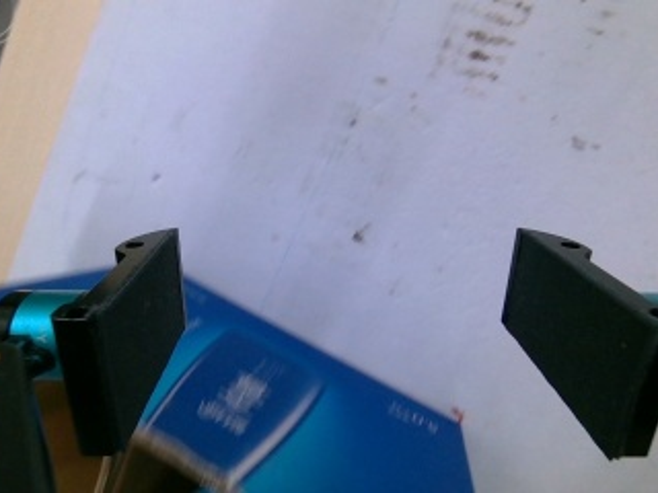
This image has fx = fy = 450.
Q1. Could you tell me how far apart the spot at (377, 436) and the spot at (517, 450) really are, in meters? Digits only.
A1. 0.125

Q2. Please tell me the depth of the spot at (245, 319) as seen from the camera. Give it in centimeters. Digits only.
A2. 30.2

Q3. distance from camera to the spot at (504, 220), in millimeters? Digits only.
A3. 287

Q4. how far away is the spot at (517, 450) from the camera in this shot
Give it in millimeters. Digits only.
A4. 299

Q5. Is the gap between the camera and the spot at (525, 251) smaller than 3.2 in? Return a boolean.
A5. false

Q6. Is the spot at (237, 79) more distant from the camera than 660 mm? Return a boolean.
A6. false

